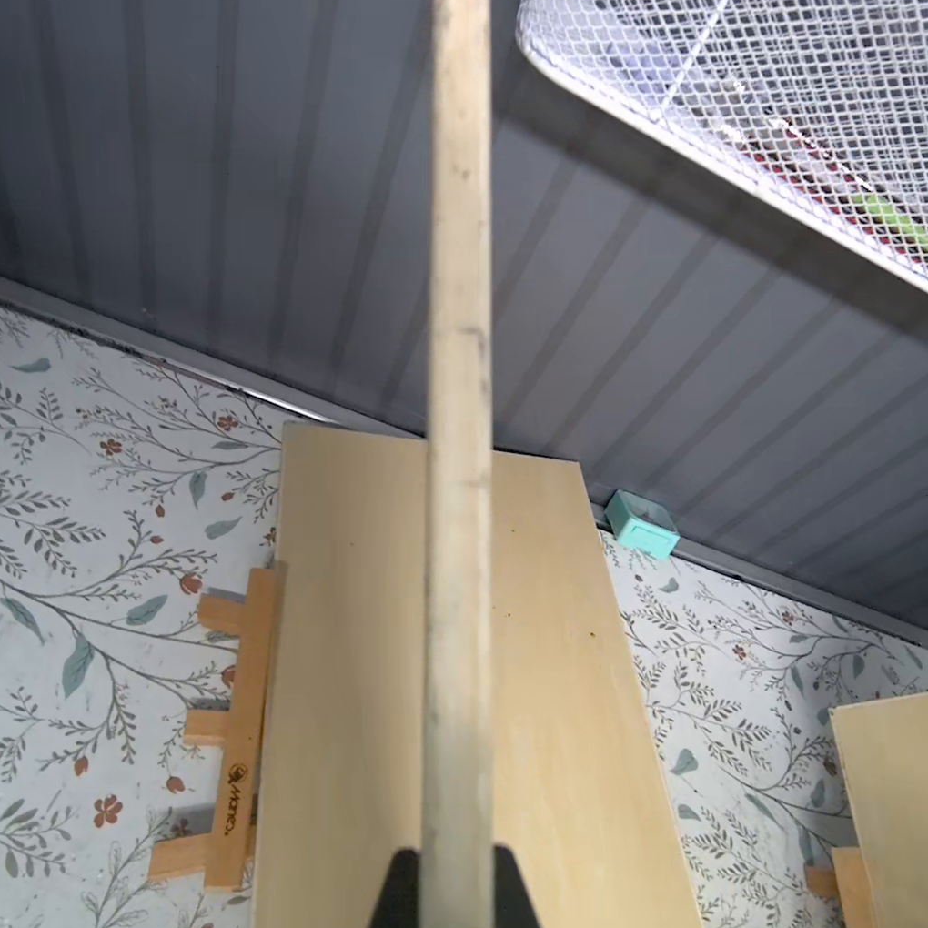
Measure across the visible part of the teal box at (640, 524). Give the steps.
Actual size ≈ 7.6 cm
Endpoints: (605, 510), (678, 540)
Apparent size = √((678 − 605)² + (540 − 510)²) = 79 px
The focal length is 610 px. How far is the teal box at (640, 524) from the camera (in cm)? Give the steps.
Depth = focal length × actual size ÷ apparent size = 610 × 7.6 ÷ 79 = 58.7 cm
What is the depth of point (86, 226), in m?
0.49
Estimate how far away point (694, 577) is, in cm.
63.9
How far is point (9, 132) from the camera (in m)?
0.44
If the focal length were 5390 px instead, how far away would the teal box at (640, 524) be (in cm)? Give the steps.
Depth = focal length × actual size ÷ apparent size = 5390 × 7.6 ÷ 79 = 518.5 cm
